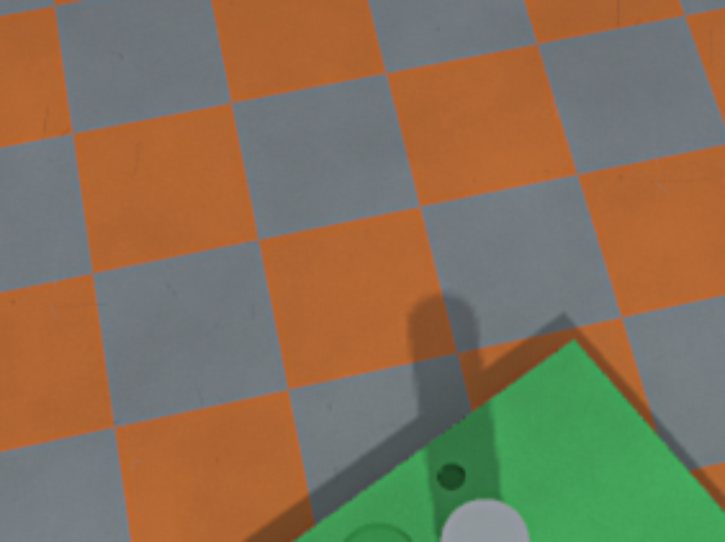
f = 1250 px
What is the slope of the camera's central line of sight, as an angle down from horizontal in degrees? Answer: ~63°
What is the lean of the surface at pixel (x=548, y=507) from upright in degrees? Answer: ~90°
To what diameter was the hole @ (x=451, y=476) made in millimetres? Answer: ~7 mm
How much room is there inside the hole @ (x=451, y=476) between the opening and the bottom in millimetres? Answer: ~4 mm
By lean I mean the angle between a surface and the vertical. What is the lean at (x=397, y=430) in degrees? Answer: ~90°
